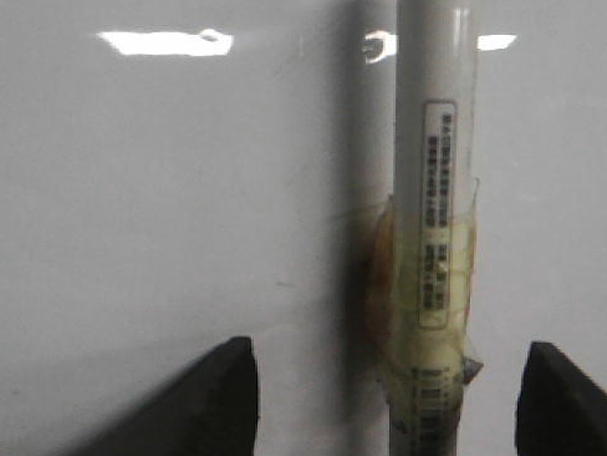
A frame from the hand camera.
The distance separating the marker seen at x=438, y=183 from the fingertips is 4.0 cm.
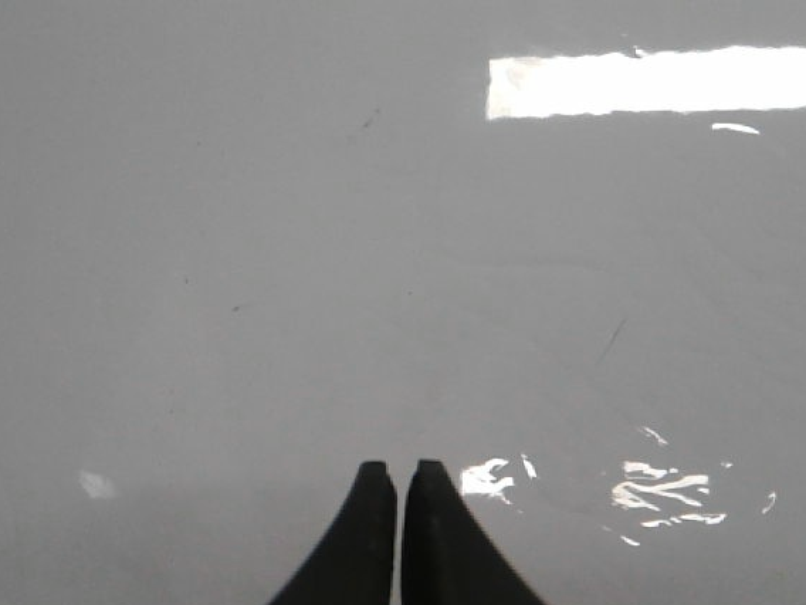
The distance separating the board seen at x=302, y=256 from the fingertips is 10.9 cm.
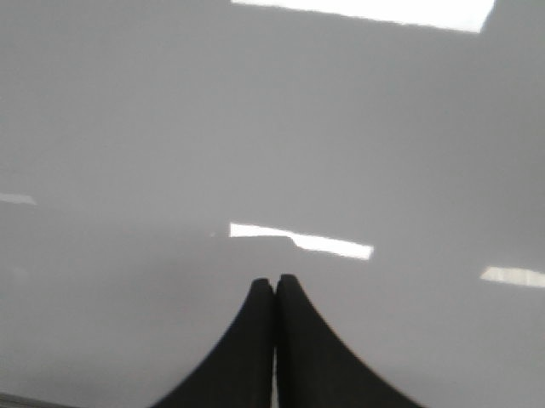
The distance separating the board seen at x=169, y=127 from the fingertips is 11.2 cm.
